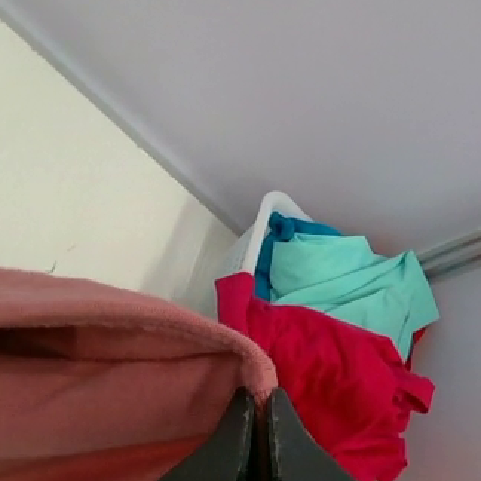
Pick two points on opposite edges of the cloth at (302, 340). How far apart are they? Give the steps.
Real size ≈ 22.3 cm
Endpoints: (235, 273), (404, 442)
Size in the image = √((404 − 235)² + (442 − 273)²) = 239 px
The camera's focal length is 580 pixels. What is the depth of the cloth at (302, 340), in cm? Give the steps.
Distance = focal length × real size / size in the image = 580 × 22.3 / 239 = 54.1 cm
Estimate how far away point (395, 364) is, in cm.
53.8
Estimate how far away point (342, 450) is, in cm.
51.4
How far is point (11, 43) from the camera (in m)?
0.531
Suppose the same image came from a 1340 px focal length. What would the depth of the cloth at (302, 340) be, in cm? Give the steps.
Distance = focal length × real size / size in the image = 1340 × 22.3 / 239 = 125.0 cm
